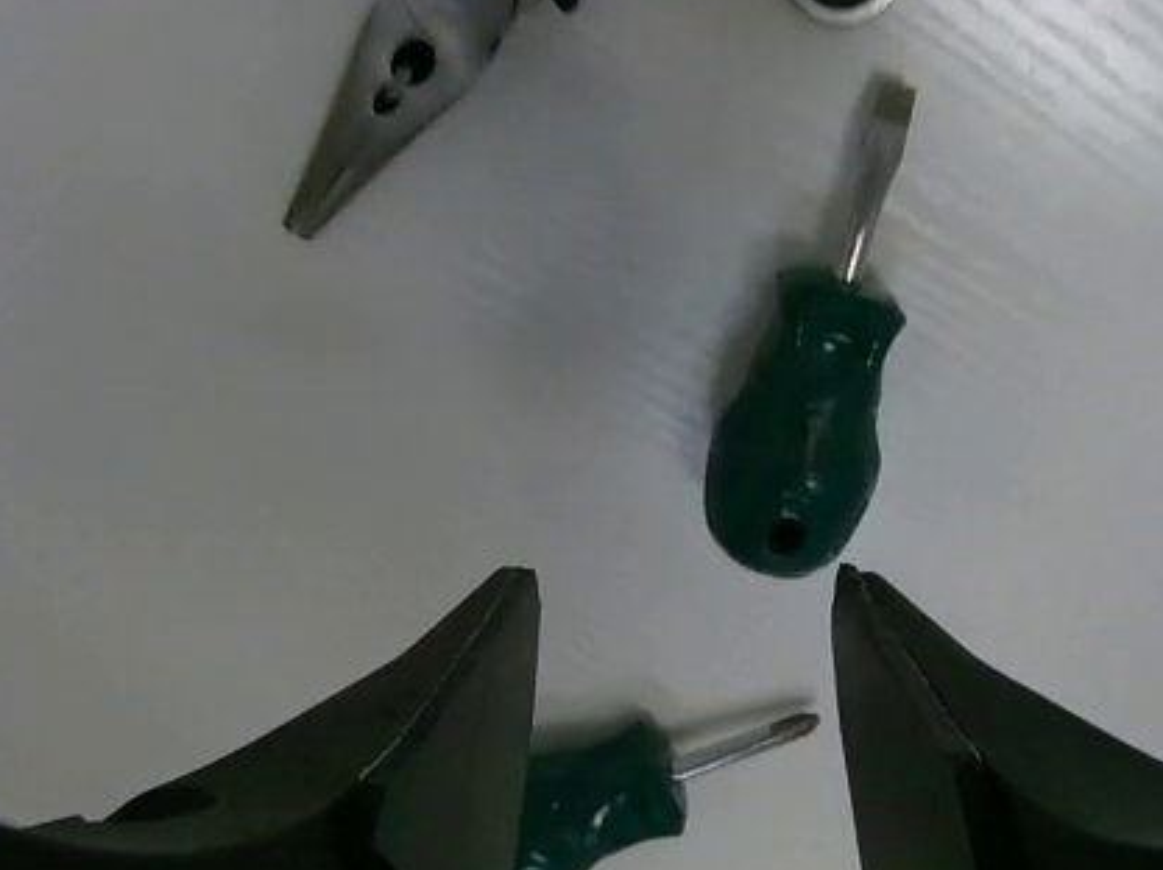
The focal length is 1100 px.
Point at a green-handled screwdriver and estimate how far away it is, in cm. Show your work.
Pixel: (606, 796)
Opposite edges: (627, 729), (677, 835)
Size in pixels = sqrt((677 - 627)^2 + (835 - 729)^2) = 117 px
True size: about 2.8 cm
Depth = focal length * true size / size in pixels = 1100 * 2.8 / 117 = 26.3 cm
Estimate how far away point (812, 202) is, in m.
0.211
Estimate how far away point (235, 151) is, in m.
0.210
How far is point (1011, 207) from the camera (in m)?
0.211
